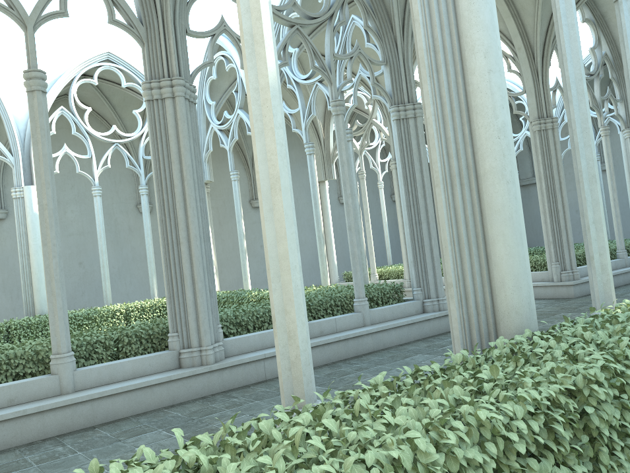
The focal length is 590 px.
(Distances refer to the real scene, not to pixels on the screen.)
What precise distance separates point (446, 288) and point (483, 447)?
6.78 feet

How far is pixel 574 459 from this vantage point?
100 inches

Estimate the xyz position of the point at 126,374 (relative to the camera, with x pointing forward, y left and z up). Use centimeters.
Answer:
(702, 225, -165)

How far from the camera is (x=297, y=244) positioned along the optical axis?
312 centimetres

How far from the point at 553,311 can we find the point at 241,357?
6.46 meters

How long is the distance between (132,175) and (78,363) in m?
14.3

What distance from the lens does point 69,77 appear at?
1528 centimetres

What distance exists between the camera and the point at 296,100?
63.1 feet

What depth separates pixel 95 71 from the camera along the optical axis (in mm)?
17280

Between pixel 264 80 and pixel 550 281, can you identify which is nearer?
pixel 264 80

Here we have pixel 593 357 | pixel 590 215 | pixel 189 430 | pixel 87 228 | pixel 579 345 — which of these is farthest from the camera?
pixel 87 228

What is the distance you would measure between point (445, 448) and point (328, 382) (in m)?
5.26

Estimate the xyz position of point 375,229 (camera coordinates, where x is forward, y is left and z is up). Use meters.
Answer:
(27.29, -2.80, 0.32)

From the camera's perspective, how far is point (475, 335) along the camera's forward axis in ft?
12.6

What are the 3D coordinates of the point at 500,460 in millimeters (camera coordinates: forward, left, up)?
(2292, -725, -876)

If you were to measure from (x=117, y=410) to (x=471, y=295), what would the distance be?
179 inches

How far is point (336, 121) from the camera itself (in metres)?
9.55

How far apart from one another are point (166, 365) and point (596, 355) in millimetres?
5621

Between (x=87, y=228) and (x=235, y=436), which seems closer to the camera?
(x=235, y=436)

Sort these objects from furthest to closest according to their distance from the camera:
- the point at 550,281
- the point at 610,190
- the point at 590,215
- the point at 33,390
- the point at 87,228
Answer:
the point at 87,228, the point at 610,190, the point at 550,281, the point at 33,390, the point at 590,215

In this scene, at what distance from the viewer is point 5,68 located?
15840mm

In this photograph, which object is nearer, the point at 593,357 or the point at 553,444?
the point at 553,444

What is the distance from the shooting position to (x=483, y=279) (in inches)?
153
